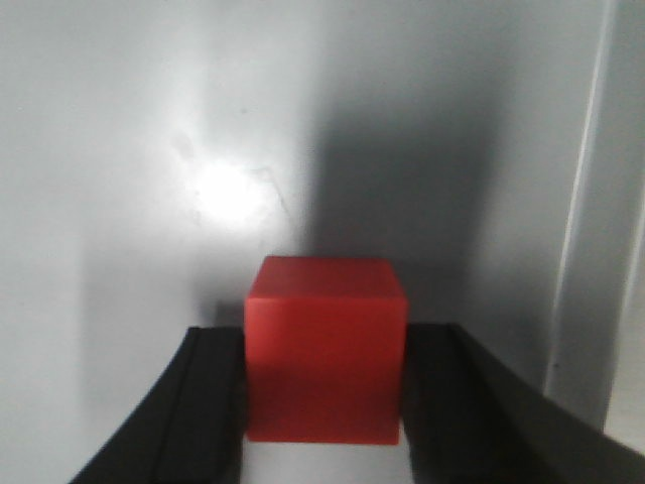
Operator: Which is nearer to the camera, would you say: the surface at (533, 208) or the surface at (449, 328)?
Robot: the surface at (449, 328)
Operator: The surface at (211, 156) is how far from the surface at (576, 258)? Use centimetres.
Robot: roughly 10.3 cm
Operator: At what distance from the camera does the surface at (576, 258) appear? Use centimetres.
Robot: roughly 13.9 cm
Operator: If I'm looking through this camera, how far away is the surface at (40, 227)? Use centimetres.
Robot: roughly 13.9 cm
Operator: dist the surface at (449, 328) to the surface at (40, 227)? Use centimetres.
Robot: roughly 11.1 cm
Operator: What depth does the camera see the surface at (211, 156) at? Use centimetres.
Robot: roughly 13.4 cm
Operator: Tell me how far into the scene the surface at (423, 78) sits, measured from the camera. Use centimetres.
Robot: roughly 13.0 cm
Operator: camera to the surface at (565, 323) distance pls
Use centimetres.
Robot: roughly 14.3 cm
